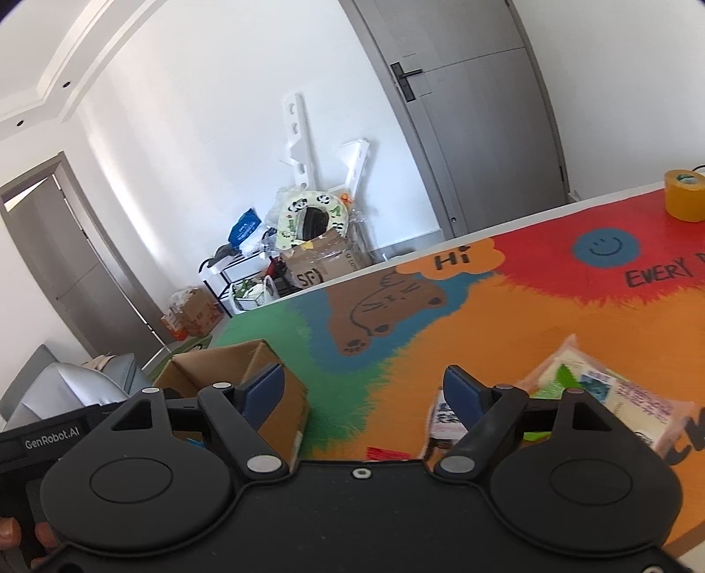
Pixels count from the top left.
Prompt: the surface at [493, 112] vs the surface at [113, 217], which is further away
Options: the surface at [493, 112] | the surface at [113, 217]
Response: the surface at [113, 217]

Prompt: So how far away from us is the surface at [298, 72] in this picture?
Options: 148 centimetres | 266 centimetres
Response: 148 centimetres

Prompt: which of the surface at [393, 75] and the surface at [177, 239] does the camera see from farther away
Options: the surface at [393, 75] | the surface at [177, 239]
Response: the surface at [177, 239]

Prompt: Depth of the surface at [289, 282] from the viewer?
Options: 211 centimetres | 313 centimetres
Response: 211 centimetres

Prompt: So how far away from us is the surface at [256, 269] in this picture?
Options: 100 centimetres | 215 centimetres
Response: 215 centimetres

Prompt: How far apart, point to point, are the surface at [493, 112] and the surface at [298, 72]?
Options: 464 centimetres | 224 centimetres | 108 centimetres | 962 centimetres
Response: 108 centimetres

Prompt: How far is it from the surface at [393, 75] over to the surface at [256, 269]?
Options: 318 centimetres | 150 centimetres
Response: 150 centimetres

